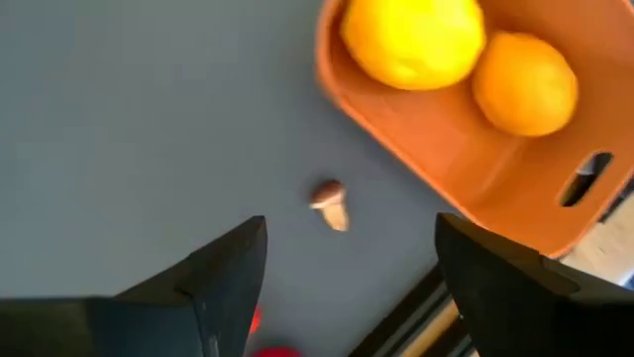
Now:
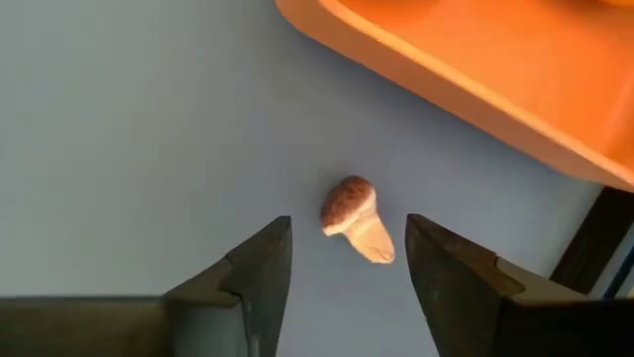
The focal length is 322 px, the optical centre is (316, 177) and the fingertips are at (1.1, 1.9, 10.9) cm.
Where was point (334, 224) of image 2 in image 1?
[316, 202]
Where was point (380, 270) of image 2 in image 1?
[338, 234]
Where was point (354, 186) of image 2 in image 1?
[331, 185]
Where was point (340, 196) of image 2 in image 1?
[323, 189]
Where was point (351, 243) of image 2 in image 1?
[323, 215]
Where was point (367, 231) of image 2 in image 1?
[333, 211]
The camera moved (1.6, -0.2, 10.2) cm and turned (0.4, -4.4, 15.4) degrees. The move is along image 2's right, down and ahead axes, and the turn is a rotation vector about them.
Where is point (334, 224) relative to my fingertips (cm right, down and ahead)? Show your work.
Match in image 1: (316, 202)
Lens distortion: small
Without the rotation = (316, 202) rotated by (-0.4, 4.4, -15.4) degrees = (347, 200)
Shift in y = 200 - 224 = -24 px
Pixels from centre = 200 - 177 = 23 px
Depth = (focal length * move down - pixels from centre * move ahead) / shift = (322 * (-0.2) - 23 * 10.2) / (-24) = (-64.4 - 234.6) / (-24) = -299 / (-24) = 12.5 cm
Right of the camera = (x - centre x) * depth / focal length = (334 - 316) * 12.5 / 322 = 0.7 cm
Down from the camera = (y - centre y) * depth / focal length = (224 - 177) * 12.5 / 322 = 1.8 cm
From the fingertips = (right, down, depth) - fingertips = (0.7, 1.8, 12.5) - (1.1, 1.9, 10.9) = (-0.4, -0.1, 1.6) cm
Would closing now pinch that exact spot? maybe
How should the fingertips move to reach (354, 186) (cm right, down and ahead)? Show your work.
Match in image 1: (331, 185)
Lens distortion: small
Without the rotation = (331, 185) rotated by (-0.4, 4.4, -15.4) degrees = (358, 180)
Shift in y = 180 - 186 = -6 px, too small to triangulate
Estimated depth: about 12.8 cm
Right of the camera = (x - centre x) * depth / focal length = (354 - 316) * 12.8 / 322 = 1.5 cm
Down from the camera = (y - centre y) * depth / focal length = (186 - 177) * 12.8 / 322 = 0.4 cm
From the fingertips = (right, down, depth) - fingertips = (1.5, 0.4, 12.8) - (1.1, 1.9, 10.9) = (0.4, -1.5, 1.9) cm
Would closing now pinch that exact spot? no
